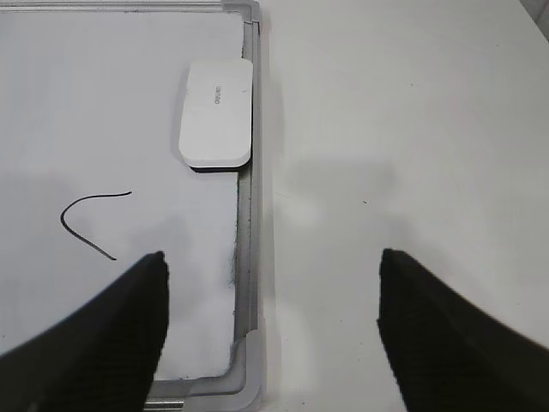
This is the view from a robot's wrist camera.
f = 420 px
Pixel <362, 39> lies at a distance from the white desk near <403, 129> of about 15.2 centimeters.
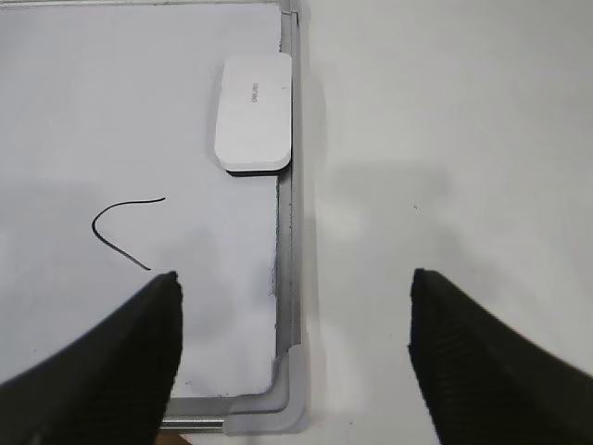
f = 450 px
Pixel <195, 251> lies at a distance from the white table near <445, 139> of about 24.2 centimeters.
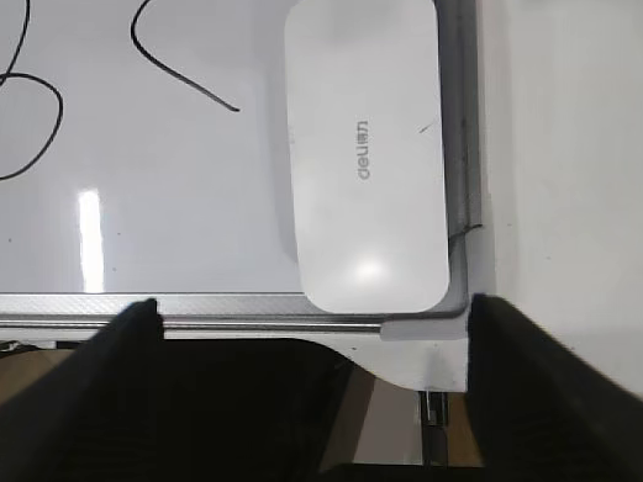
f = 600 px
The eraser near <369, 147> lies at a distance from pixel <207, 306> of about 11.4 centimeters.
